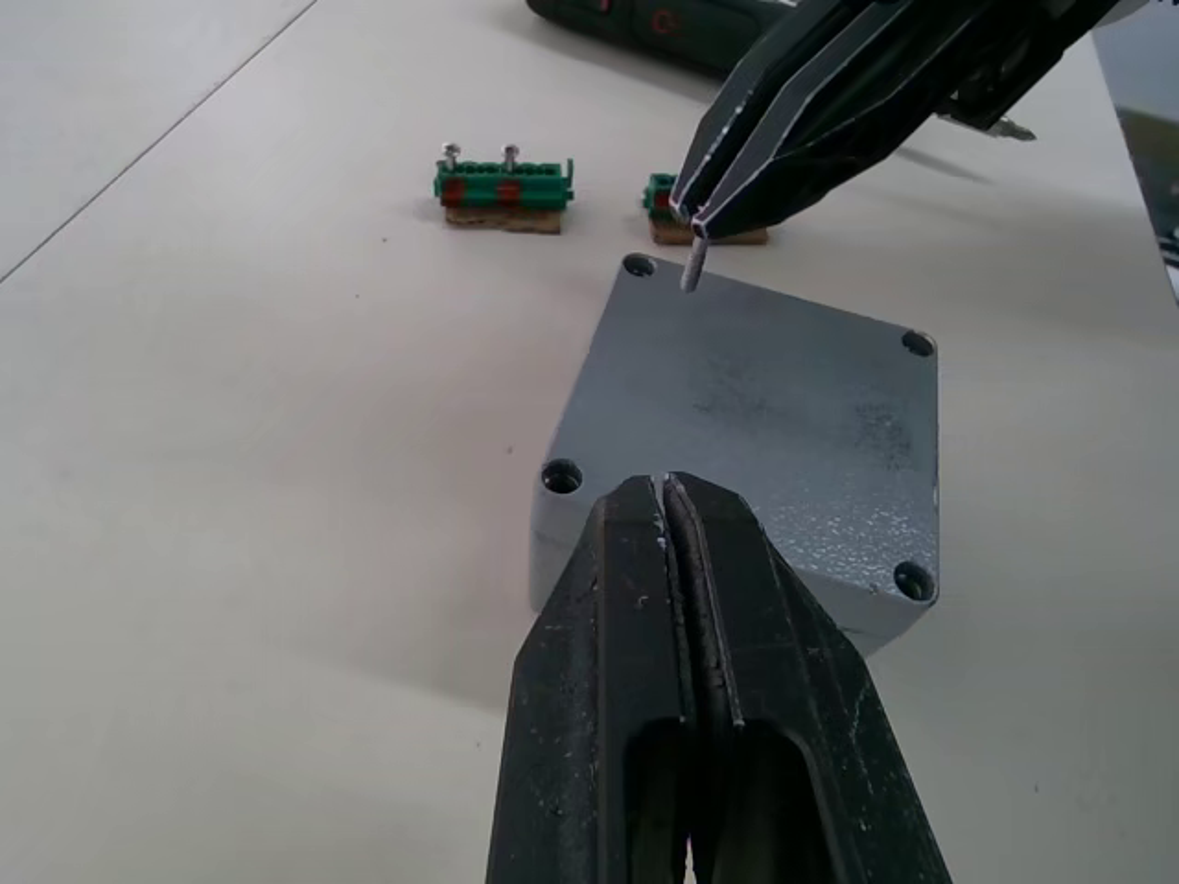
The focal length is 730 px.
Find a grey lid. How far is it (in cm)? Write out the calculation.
Position in the image: (774, 417)
Opposite edges: (555, 429), (939, 480)
Span in the image = sqrt((939 - 555)**2 + (480 - 429)**2) = 387 px
Real span ~ 7.6 cm
Distance from the camera = focal length * real span / span in the image = 730 * 7.6 / 387 = 14.3 cm
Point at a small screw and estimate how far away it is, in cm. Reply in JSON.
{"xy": [691, 273], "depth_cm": 15.6}
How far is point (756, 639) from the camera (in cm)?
6.2
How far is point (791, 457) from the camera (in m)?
0.139
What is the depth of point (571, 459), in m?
0.134
